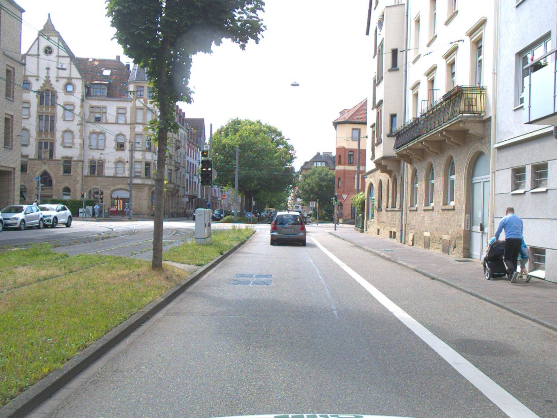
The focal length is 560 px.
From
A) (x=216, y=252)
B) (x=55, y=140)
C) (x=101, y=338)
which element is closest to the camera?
(x=101, y=338)

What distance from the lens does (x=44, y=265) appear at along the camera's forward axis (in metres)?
14.1

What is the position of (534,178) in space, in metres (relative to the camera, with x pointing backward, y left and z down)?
(-14.73, -6.76, -0.75)

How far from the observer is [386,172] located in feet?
113

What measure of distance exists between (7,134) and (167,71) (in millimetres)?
32175

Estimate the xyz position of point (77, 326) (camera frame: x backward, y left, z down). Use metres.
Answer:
(-6.88, 2.44, 1.36)

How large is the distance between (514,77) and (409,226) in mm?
13582

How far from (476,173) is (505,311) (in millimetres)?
10884

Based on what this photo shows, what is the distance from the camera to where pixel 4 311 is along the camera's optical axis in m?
7.84

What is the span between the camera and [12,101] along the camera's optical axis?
132 ft

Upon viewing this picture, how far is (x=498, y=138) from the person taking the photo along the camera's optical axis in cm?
1706

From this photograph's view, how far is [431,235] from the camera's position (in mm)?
24670

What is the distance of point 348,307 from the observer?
9.32 m

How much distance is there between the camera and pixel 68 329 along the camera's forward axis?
6783 mm

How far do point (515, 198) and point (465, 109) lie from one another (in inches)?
152

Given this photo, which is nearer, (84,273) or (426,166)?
(84,273)

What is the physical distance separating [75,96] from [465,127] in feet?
226

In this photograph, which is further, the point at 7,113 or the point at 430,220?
the point at 7,113

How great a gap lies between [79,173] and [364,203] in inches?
1813

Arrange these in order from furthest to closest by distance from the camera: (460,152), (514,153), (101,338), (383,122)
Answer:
(383,122)
(460,152)
(514,153)
(101,338)

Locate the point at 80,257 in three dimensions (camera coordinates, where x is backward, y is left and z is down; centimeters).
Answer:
(-1649, 577, 136)

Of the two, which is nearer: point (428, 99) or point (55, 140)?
point (428, 99)

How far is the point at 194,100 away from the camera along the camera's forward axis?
13280mm
